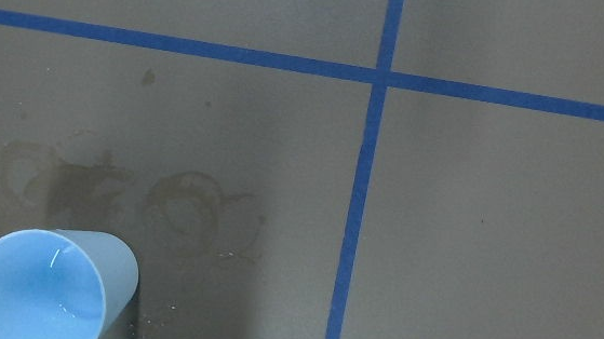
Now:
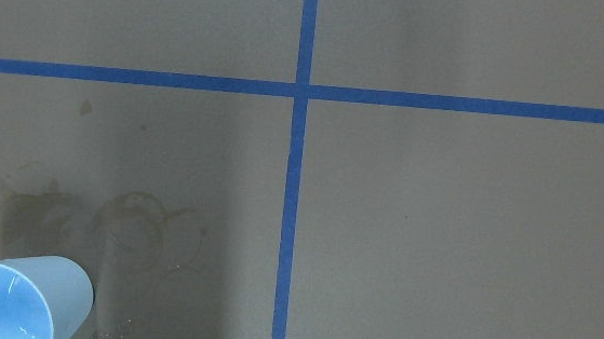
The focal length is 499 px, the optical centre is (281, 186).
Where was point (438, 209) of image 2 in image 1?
[517, 217]
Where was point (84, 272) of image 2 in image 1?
[131, 252]
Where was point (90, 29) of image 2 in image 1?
out of view
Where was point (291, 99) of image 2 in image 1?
[368, 86]
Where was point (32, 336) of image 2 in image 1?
[73, 315]
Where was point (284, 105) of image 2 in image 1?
[361, 91]
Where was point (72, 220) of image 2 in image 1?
[123, 196]
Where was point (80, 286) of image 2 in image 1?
[128, 266]
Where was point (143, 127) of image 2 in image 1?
[207, 103]
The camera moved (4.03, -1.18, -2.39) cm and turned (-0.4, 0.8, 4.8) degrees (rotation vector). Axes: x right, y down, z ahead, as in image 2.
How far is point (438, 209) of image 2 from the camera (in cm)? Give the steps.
Same point in image 1: (517, 217)
Lens distortion: small
With the camera's turn undone = (517, 217) rotated by (0.4, -0.8, -4.8) degrees = (510, 194)
Disparity in x = 510 - 438 = 72 px
Pixels from centre = 510 - 281 = 229 px
Depth = (focal length · move right - pixels from centre · move ahead) / disparity = (499 · 4.03 - 229 · (-2.39)) / 72 = (2010.97 - (-547.31)) / 72 = 2558.28 / 72 = 35.5 cm
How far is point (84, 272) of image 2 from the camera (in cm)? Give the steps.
Same point in image 1: (131, 252)
Lens distortion: small
With the camera's turn undone = (131, 252) rotated by (0.4, -0.8, -4.8) degrees = (129, 261)
Disparity in x = 129 - 84 = 45 px
Pixels from centre = 129 - 281 = -152 px
Depth = (focal length · move right - pixels from centre · move ahead) / disparity = (499 · 4.03 - (-152) · (-2.39)) / 45 = (2010.97 - 363.28) / 45 = 1647.69 / 45 = 36.6 cm
